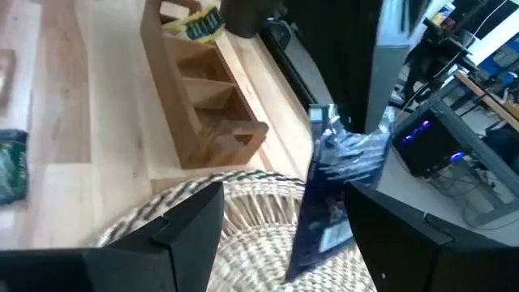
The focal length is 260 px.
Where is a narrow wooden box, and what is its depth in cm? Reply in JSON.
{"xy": [219, 133], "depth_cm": 24.0}
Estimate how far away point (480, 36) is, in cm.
257.5
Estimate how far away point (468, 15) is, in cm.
249.7
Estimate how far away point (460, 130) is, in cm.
227.5
